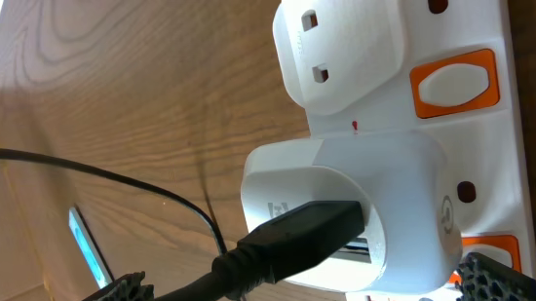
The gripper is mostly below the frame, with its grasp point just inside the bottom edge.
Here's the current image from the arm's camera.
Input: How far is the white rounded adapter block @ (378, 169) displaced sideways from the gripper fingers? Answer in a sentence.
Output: For the fingers to line up with the white rounded adapter block @ (378, 169), the hand should shift 22 millimetres right.
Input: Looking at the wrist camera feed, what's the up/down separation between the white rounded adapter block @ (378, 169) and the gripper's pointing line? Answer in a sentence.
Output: In the end effector frame, the vertical misalignment between the approach axis and the white rounded adapter block @ (378, 169) is 40 millimetres up.
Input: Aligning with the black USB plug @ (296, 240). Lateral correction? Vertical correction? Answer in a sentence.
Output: Aligning the claw with the black USB plug @ (296, 240) in the gripper's own frame takes 2 millimetres right and 34 millimetres up.
